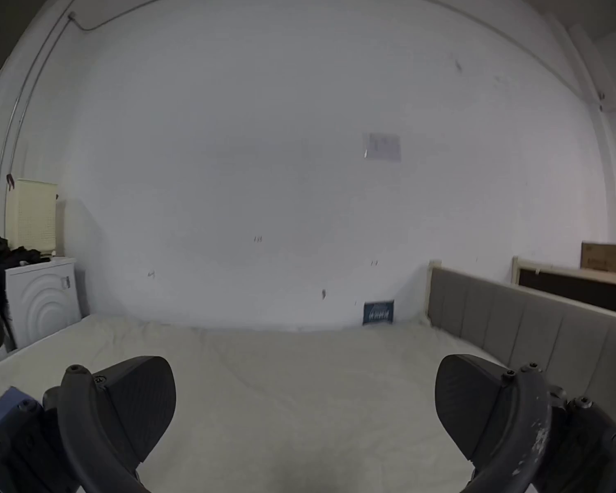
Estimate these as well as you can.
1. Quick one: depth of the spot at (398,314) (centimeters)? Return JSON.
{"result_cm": 124.2}
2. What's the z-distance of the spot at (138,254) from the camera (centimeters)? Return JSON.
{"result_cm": 112.8}
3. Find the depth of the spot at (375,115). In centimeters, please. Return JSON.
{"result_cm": 117.7}
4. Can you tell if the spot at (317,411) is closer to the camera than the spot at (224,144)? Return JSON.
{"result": true}
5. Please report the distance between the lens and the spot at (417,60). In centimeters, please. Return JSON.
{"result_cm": 116.2}
